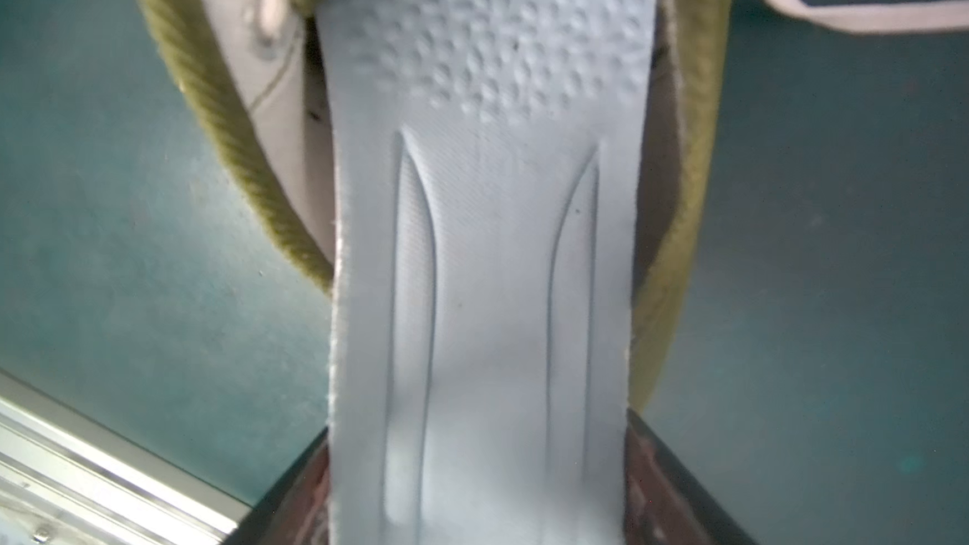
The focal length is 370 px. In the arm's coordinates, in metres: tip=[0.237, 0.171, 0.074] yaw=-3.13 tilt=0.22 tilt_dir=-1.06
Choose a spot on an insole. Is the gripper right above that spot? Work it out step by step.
Insole: pixel (486, 30)
Spot straight below the gripper: (489, 442)
Offset right in the picture ≈ -0.002 m
Offset up in the picture ≈ 0.087 m
Picture right, in the arm's axes = (cos(yaw), sin(yaw)) = (cos(-3.13), sin(-3.13)) = (-1.000, -0.012)
Picture up, in the arm's axes = (-sin(yaw), cos(yaw)) = (0.012, -1.000)
Move = offset right × picture right + offset up × picture up = -0.002 × (-1.000, -0.012) + 0.087 × (0.012, -1.000) = (0.003, -0.087) m
Target = tip + move = (0.237, 0.171) + (0.003, -0.087) = (0.240, 0.084) m
Length of the move = √(0.003² + (-0.087)²) = 0.087 m
Lined up (within 0.02 m)? 0.087 ≥ 0.02, so no
